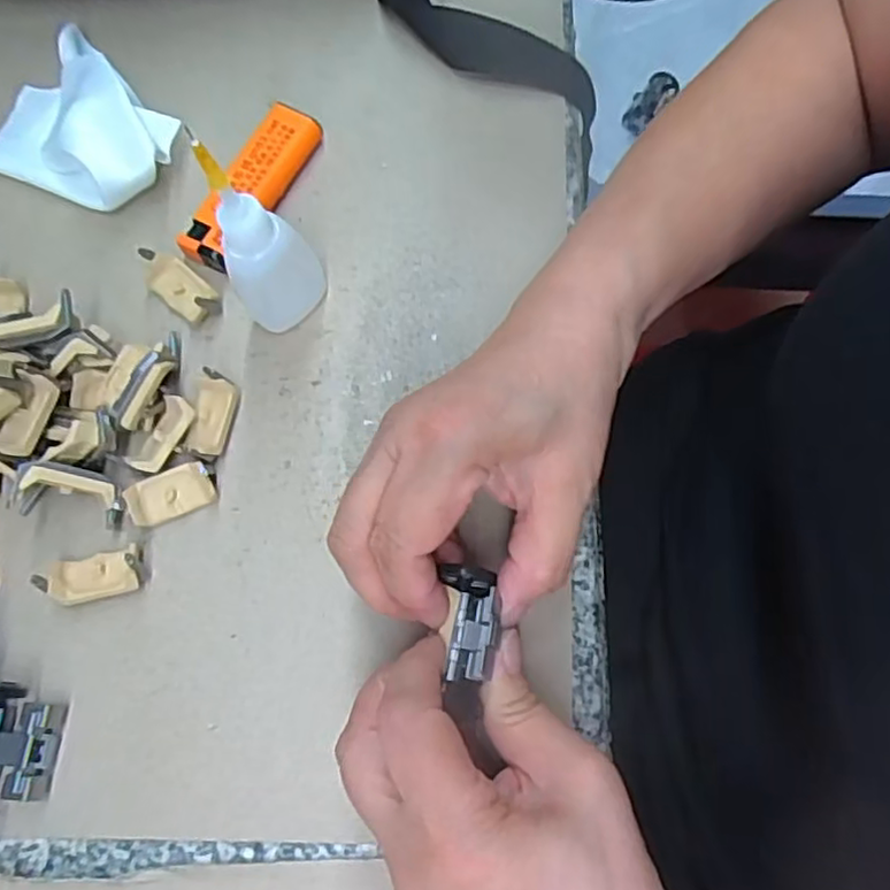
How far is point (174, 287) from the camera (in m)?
0.300
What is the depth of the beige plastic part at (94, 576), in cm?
27.7
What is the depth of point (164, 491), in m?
0.283
